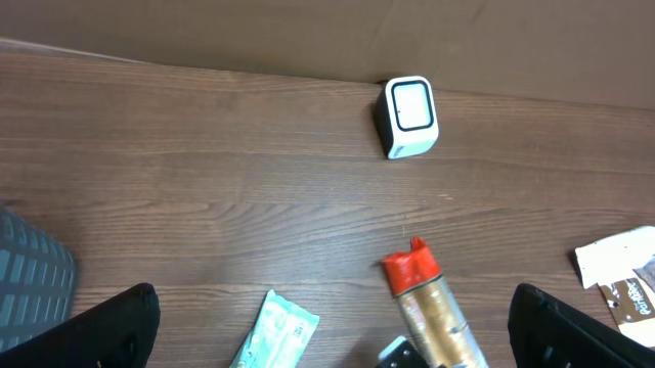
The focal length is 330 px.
With respect to the gripper tips, the lateral displacement of the grey ribbed bin at x=37, y=265 is 30.4 centimeters to the left.
In the pointing direction, the distance still to close between the jaws and the grey ribbed bin at x=37, y=265 is 19.9 centimeters.
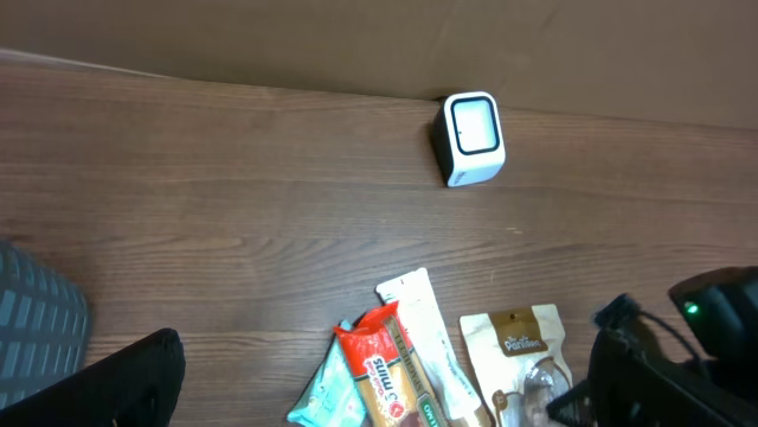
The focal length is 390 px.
With respect to the gripper tips, the lateral displacement of the orange-ended snack packet at x=377, y=345 is 0.5 centimeters to the left.
In the pointing direction, the distance still to close between the jaws and the orange-ended snack packet at x=377, y=345 is 27.5 centimeters.
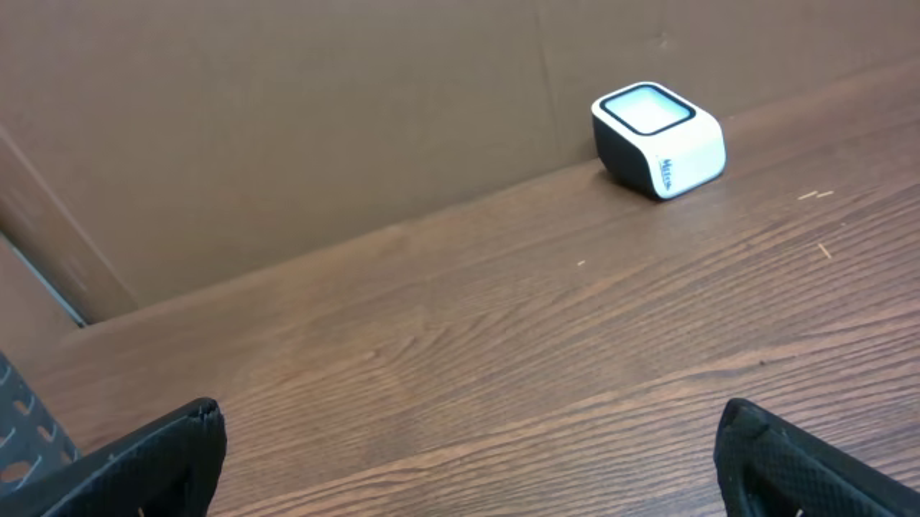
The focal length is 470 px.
With respect to the gripper tips, the lateral displacement of the grey basket at x=36, y=445 is 23.8 centimeters to the left.
In the pointing direction, the distance still to close between the jaws and the grey basket at x=36, y=445 is 11.5 centimeters.
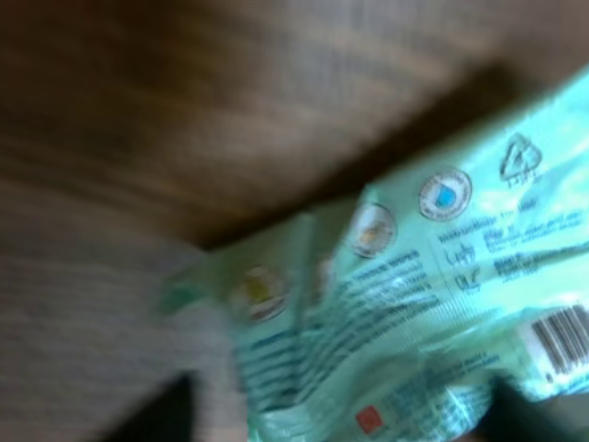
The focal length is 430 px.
With respect to the gripper tips, the lateral displacement of the packet at x=493, y=268 is 4.2 centimeters to the right.
In the pointing direction, the distance still to close between the jaws and the packet at x=493, y=268 is 2.7 centimeters.
